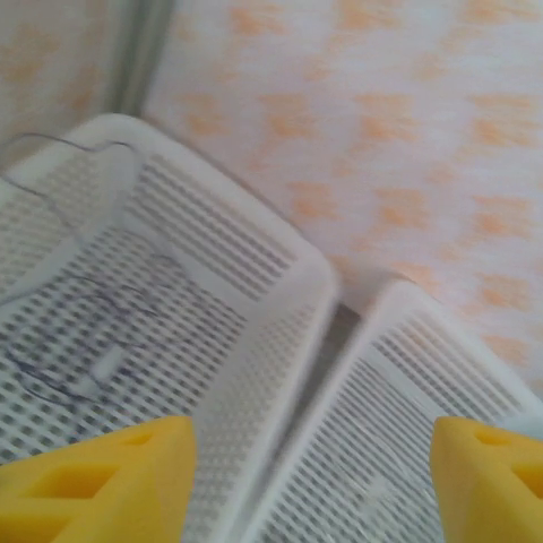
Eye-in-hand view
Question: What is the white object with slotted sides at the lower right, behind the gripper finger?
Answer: A plastic basket

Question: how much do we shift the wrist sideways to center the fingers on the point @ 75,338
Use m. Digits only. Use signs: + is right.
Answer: -0.203

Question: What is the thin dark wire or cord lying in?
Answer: The left white basket

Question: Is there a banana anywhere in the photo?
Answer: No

